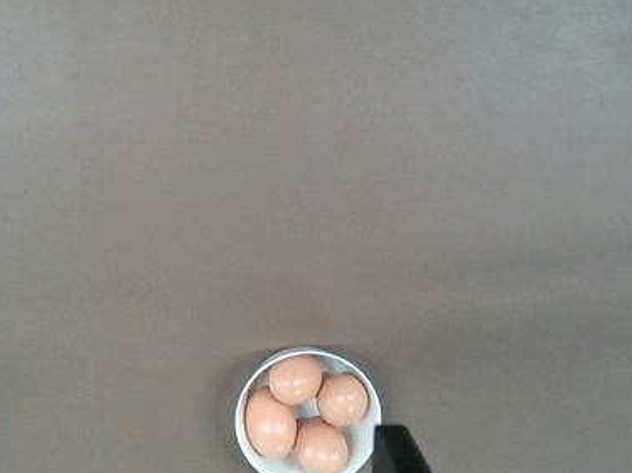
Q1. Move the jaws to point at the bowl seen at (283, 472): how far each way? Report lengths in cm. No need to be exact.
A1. 6 to the right; 21 down

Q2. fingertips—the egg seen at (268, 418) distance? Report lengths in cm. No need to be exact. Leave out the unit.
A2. 38

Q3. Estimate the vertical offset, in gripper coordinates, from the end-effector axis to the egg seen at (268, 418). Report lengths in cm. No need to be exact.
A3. 16 down

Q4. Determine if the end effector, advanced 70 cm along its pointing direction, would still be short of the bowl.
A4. no

